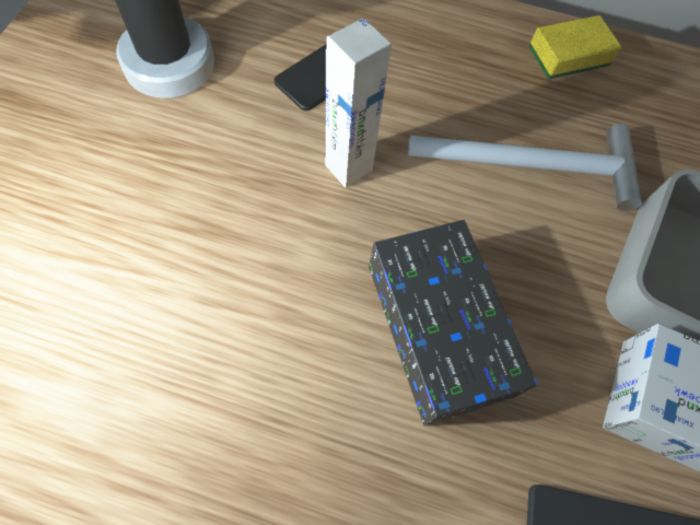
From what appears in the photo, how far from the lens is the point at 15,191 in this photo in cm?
61.0

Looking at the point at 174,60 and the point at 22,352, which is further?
the point at 174,60

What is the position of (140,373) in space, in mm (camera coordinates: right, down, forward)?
(-210, 112, 532)

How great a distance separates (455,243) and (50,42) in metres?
0.599

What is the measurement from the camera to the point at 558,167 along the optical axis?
64.3 cm

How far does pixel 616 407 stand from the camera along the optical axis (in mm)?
521

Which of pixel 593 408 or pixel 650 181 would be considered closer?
pixel 593 408

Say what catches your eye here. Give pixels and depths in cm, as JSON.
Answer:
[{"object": "box", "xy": [447, 322], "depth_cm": 50.3}, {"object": "hammer", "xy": [548, 159], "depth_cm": 63.7}, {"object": "sponge", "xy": [574, 47], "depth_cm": 70.2}]

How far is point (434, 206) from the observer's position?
24.78 inches

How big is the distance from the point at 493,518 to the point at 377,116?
40.8cm

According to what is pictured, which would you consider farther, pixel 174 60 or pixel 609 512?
pixel 174 60

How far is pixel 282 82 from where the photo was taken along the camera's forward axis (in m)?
0.686

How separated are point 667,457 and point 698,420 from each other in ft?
0.234

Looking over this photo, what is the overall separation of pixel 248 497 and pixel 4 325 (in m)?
0.308

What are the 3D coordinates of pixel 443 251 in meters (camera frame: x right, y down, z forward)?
(0.094, -0.012, 0.534)

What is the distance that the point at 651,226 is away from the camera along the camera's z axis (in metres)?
0.563

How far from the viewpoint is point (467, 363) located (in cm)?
48.7

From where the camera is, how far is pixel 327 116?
1.838 ft
